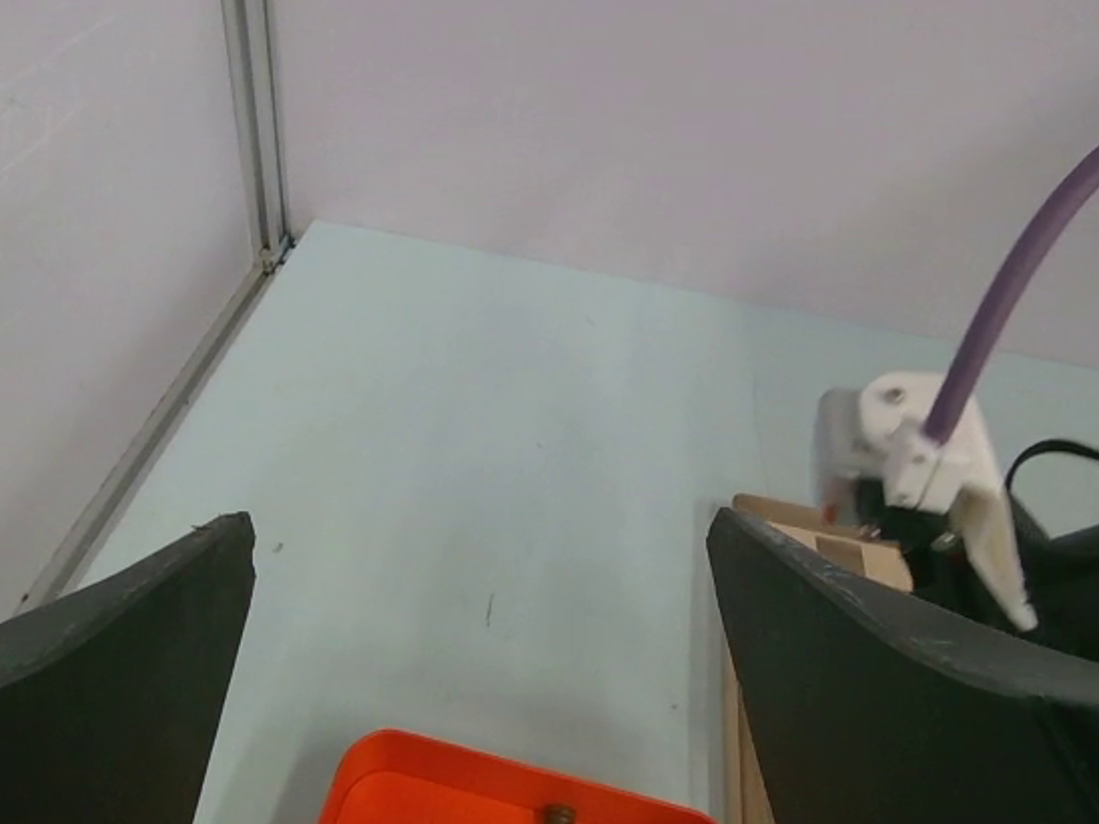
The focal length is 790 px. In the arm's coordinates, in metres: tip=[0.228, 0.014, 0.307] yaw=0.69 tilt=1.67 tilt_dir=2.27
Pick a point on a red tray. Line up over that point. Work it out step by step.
Red tray: pixel (428, 822)
Spot straight below the gripper: below the picture
Offset right in the picture ≈ -0.002 m
Offset up in the picture ≈ 0.048 m
Picture right, in the arm's axes = (cos(yaw), sin(yaw)) = (cos(0.69), sin(0.69)) = (0.771, 0.637)
Picture up, in the arm's axes = (-sin(yaw), cos(yaw)) = (-0.637, 0.771)
Move = offset right × picture right + offset up × picture up = -0.002 × (0.771, 0.637) + 0.048 × (-0.637, 0.771) = (-0.032, 0.036) m
Target = tip + move = (0.228, 0.014) + (-0.032, 0.036) = (0.196, 0.050) m
Length of the move = √((-0.032)² + 0.036²) = 0.048 m
Lined up before the move (within 0.02 m)? 0.048 ≥ 0.02, so no
